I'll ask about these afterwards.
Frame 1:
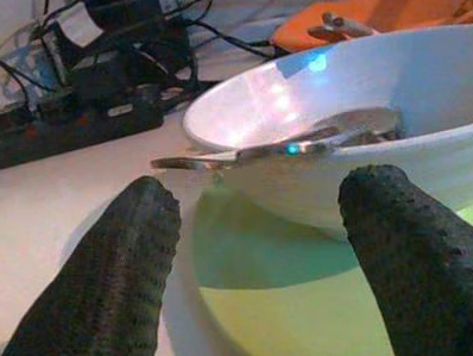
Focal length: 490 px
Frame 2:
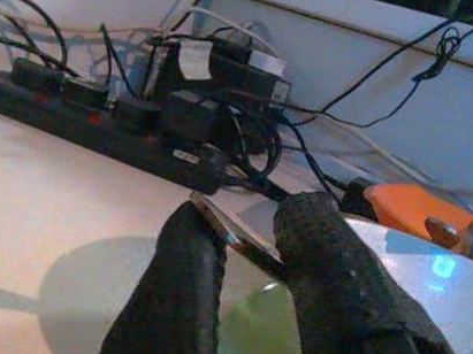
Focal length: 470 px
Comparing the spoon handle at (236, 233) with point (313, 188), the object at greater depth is point (313, 188).
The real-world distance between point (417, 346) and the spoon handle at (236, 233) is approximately 1.5 inches.
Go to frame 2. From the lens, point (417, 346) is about 2.4 inches away.
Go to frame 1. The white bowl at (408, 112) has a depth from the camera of 10.0 inches.
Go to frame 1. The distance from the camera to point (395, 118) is 9.7 inches.
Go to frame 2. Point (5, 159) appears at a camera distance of 13.3 inches.
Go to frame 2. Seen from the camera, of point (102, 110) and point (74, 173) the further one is point (102, 110).
